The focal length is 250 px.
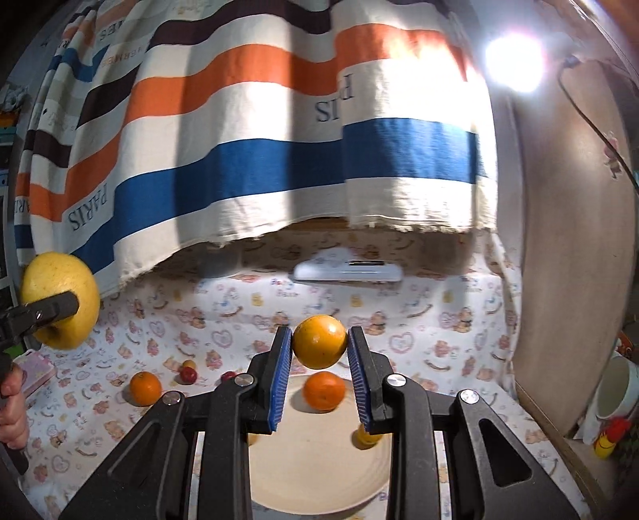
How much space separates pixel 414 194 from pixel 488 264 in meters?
0.232

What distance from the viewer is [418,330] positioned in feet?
1.047

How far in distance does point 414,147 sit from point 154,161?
294mm

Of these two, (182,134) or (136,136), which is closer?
(136,136)

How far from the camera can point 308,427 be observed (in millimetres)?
232

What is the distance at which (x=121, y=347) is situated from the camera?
345 mm

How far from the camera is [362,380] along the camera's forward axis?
79mm

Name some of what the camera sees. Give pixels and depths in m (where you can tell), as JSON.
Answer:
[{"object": "pink case", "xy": [36, 369]}, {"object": "small yellow fruit", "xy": [366, 436]}, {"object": "cream plate", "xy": [315, 468], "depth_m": 0.177}, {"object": "bright lamp", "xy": [515, 62]}, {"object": "white cup", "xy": [616, 393]}]

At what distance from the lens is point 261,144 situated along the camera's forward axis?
243 mm

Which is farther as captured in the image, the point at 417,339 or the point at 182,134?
the point at 417,339

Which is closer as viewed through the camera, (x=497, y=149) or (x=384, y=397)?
(x=384, y=397)

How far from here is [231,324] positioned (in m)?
0.333

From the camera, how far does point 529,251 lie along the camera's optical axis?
0.856 ft

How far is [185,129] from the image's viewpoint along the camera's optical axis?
249 millimetres

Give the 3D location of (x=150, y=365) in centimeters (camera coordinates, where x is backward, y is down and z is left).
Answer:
(-32.4, 16.5, 29.0)

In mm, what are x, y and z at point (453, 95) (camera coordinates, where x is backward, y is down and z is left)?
(-193, -196, -150)

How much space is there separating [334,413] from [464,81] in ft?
1.403

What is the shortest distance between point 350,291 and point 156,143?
314 millimetres
